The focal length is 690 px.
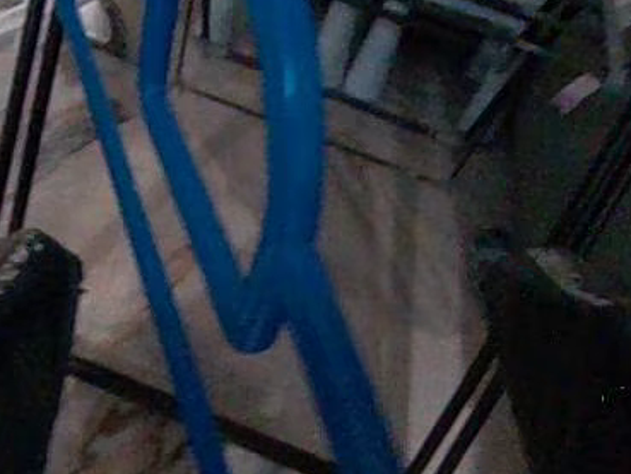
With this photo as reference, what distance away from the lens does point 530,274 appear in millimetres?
93

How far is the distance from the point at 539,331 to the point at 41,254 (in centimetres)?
6.4

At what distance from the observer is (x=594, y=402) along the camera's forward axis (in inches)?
3.06

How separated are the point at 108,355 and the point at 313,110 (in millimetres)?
806

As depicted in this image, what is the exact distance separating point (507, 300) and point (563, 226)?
0.661 meters

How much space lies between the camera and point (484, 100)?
49.52 inches

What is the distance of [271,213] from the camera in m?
0.099

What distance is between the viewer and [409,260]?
108.3 centimetres

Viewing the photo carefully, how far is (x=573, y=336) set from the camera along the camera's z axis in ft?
0.268

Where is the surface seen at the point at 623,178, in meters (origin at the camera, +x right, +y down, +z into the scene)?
(0.261, -0.049, 0.630)

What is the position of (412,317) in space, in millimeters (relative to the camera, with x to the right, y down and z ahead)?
(135, 115, 1009)

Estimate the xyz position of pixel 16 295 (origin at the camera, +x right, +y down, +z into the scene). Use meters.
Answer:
(-0.034, 0.007, 0.076)

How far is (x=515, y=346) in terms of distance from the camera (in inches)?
3.73

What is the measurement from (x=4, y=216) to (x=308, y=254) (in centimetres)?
92.2

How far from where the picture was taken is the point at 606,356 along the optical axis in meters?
0.077

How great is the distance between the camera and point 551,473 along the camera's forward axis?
84mm
